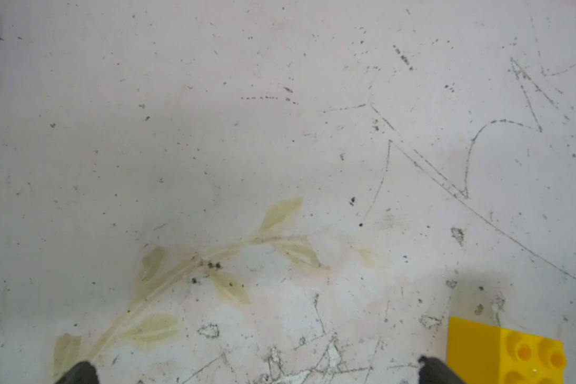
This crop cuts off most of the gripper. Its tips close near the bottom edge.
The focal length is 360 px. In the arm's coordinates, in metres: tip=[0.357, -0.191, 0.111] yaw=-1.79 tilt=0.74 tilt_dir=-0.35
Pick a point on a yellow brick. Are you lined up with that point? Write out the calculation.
Yellow brick: at (509, 363)
Going straight down, the gripper lands at: (238, 333)
Offset right in the picture ≈ 0.120 m
Offset up in the picture ≈ -0.010 m
Picture right, in the arm's axes = (cos(yaw), sin(yaw)) = (cos(-1.79), sin(-1.79)) = (-0.217, -0.976)
Picture up, in the arm's axes = (-sin(yaw), cos(yaw)) = (0.976, -0.217)
Move = offset right × picture right + offset up × picture up = 0.120 × (-0.217, -0.976) + (-0.010) × (0.976, -0.217) = (-0.036, -0.115) m
Goal = tip + move = (0.357, -0.191) + (-0.036, -0.115) = (0.321, -0.306) m
Distance to move = √((-0.036)² + (-0.115)²) = 0.121 m
Lined up (within 0.02 m)? 0.121 ≥ 0.02, so no
